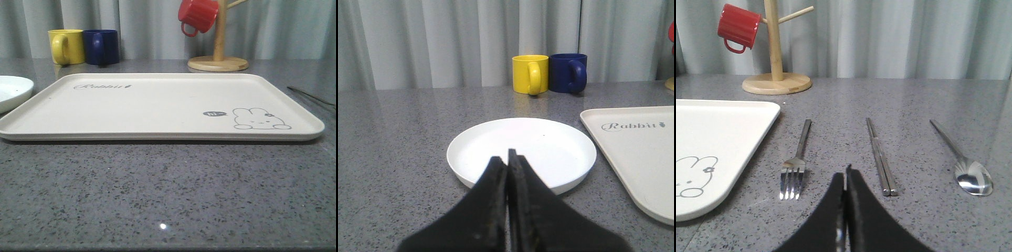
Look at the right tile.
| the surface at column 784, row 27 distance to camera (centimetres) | 62.5 |
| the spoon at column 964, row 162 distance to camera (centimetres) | 30.8 |
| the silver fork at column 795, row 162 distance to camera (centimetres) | 28.0 |
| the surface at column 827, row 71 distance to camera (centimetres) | 67.4 |
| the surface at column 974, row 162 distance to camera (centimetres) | 30.5 |
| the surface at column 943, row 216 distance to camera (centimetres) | 22.9 |
